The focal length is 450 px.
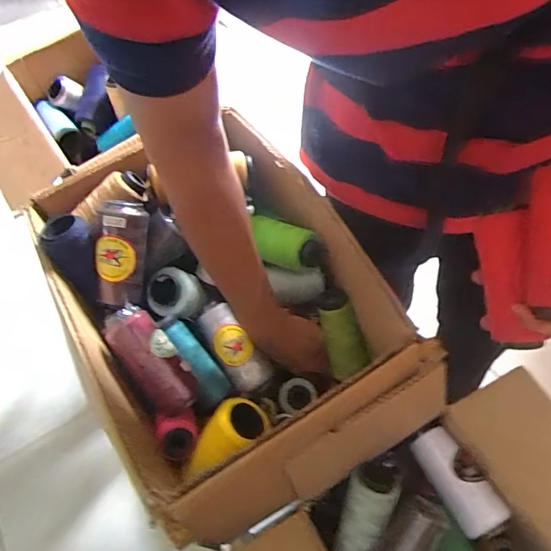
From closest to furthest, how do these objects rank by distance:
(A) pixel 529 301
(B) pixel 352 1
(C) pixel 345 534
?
1. (B) pixel 352 1
2. (A) pixel 529 301
3. (C) pixel 345 534

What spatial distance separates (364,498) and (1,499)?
3.123ft

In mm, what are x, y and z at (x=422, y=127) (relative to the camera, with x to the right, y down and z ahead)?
(126, -127, 383)

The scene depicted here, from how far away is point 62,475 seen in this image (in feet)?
3.460

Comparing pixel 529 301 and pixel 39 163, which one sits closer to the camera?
pixel 529 301

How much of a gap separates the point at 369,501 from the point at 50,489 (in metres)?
0.887

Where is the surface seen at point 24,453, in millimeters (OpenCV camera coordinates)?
(-622, 441, 1108)

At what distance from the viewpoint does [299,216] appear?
527 mm

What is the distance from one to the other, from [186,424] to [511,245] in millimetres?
345

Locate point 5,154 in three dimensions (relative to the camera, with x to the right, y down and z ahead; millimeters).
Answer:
(-391, -175, 647)

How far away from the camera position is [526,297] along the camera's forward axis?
33.5 cm

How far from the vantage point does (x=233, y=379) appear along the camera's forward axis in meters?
0.511

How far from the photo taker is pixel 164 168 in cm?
35.9

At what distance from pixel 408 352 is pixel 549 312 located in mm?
121

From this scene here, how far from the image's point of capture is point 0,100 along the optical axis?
68.7cm

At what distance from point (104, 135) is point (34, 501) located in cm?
82.6

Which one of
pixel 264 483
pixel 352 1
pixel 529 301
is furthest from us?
pixel 264 483

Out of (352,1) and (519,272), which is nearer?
(352,1)

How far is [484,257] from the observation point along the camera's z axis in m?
0.375

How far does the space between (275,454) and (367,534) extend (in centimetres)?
14.6

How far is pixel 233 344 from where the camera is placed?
512 millimetres

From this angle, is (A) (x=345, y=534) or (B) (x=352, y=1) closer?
(B) (x=352, y=1)

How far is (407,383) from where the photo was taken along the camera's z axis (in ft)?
1.340
